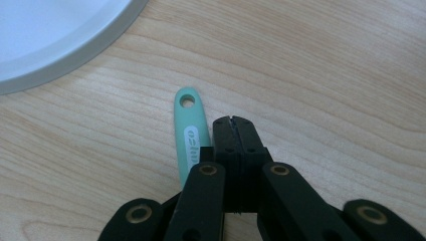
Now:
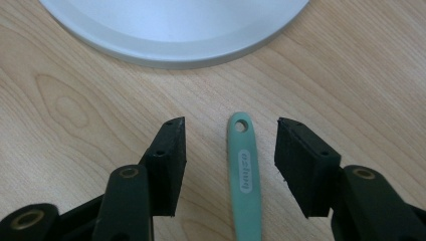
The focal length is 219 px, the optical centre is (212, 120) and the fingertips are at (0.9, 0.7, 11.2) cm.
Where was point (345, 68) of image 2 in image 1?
[214, 27]
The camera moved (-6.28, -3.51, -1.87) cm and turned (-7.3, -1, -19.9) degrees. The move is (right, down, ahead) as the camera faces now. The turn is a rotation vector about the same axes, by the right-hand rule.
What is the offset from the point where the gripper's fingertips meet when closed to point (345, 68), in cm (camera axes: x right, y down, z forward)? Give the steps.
Same point in image 1: (214, 27)
Lens distortion: small
With the camera's turn undone = (214, 27) rotated by (7.3, 1, 19.9) degrees = (257, 0)
Parallax in x = 257 - 345 = -88 px
Pixels from centre = 257 - 212 = 45 px
Depth = (focal length * move right - pixels from centre * move ahead) / parallax = (219 * (-6.28) - 45 * (-1.87)) / (-88) = (-1375.32 - (-84.15)) / (-88) = -1291.17 / (-88) = 14.7 cm
Right of the camera = (x - centre x) * depth / focal length = (345 - 212) * 14.7 / 219 = 8.9 cm
Down from the camera = (y - centre y) * depth / focal length = (68 - 120) * 14.7 / 219 = -3.5 cm
Offset = (right, down, depth) - fingertips = (8.9, -3.5, 14.7) - (0.9, 0.7, 11.2) = (8.0, -4.2, 3.5) cm
Would the fingertips close on that exact spot? no
